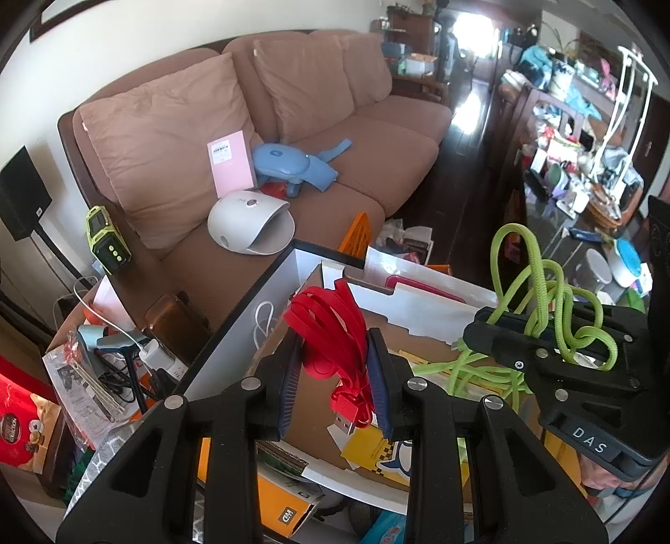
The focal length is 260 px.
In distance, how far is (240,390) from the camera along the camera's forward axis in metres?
0.074

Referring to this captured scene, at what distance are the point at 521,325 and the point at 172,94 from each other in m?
0.903

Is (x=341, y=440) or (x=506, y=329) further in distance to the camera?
(x=341, y=440)

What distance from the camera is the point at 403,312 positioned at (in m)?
0.255

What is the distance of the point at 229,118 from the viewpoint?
0.675 metres

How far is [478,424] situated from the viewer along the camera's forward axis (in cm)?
6.1

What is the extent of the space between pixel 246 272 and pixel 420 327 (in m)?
0.423

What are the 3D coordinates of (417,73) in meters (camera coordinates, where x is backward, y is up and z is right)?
(-1.601, 1.624, 0.695)

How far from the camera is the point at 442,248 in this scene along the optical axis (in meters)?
1.152

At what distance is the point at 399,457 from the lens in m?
0.180

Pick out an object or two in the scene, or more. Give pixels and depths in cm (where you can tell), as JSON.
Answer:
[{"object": "red cable", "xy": [330, 330]}, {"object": "box", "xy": [289, 268], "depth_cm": 31.8}]

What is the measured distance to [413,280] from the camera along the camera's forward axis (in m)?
0.263

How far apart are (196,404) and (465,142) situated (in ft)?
8.736

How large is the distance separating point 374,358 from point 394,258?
180mm

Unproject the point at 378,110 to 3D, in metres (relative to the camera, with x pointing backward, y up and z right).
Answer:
(-1.252, 0.898, 0.255)

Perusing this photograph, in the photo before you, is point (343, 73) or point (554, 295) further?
point (343, 73)

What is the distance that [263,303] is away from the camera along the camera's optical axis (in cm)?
28.2

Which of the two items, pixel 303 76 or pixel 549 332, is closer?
pixel 549 332
